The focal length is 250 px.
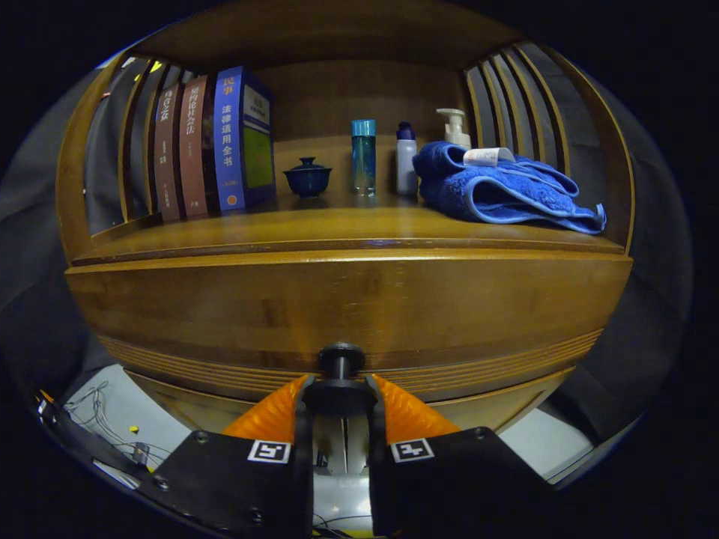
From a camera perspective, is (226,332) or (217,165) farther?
(217,165)

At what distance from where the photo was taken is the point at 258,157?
32.8cm

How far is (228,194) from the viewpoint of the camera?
11.01 inches

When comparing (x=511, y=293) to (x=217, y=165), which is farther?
(x=217, y=165)

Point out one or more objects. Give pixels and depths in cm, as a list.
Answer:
- knob carrying books (216, 142): 24.5 cm
- black drawer knob (341, 359): 13.0 cm

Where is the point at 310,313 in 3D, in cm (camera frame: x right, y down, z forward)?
(-2.5, 2.6, 12.4)

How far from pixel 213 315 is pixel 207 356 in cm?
4.3

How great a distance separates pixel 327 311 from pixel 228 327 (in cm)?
6.2

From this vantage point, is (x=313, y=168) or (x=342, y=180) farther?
(x=342, y=180)

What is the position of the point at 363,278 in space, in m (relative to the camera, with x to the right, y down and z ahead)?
(0.002, 0.005, 0.118)

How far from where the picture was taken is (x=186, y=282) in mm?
114

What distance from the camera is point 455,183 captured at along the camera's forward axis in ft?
0.550

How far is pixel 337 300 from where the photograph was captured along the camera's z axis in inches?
4.81

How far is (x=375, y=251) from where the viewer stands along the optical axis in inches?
4.80

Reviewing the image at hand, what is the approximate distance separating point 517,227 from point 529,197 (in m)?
0.034

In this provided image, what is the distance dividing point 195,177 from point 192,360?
272mm

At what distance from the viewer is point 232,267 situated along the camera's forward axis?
11.3 centimetres

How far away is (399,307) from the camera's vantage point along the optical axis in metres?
0.124
